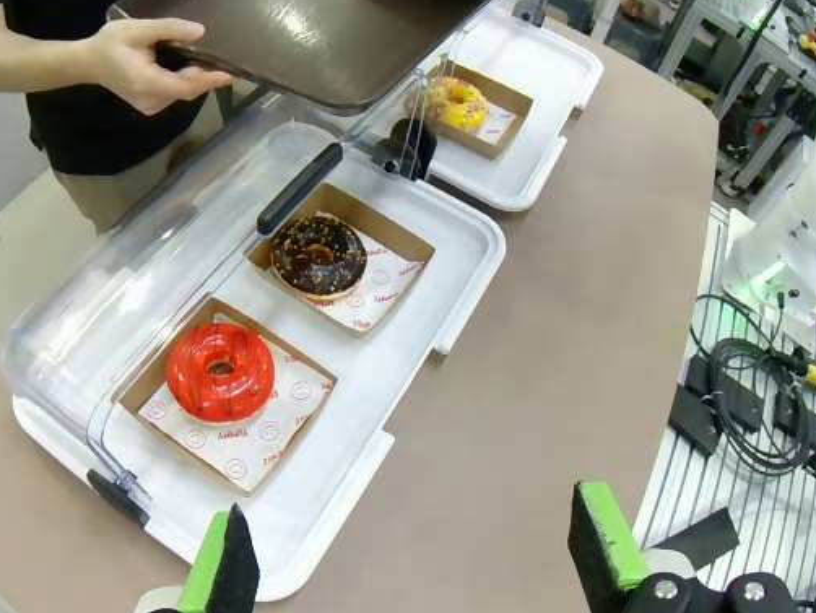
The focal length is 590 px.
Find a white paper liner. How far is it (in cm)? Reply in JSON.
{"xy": [241, 451], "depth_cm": 48.4}
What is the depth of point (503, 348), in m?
0.578
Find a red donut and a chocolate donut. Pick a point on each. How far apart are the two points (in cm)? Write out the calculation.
Red donut: pixel (220, 365), depth ~ 49.6 cm
Chocolate donut: pixel (317, 251), depth ~ 56.9 cm
Offset in the image plane ~ 13.4 cm
Depth offset = 56.9 - 49.6 = 7.3 cm
Straight-line distance = sqrt(offset in the image plane**2 + depth offset**2) = sqrt(13.4**2 + 7.3**2) = 15.3 cm
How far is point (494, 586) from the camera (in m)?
0.464
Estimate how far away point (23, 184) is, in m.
1.705
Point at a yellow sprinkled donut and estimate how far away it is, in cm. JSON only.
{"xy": [459, 104], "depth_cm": 71.0}
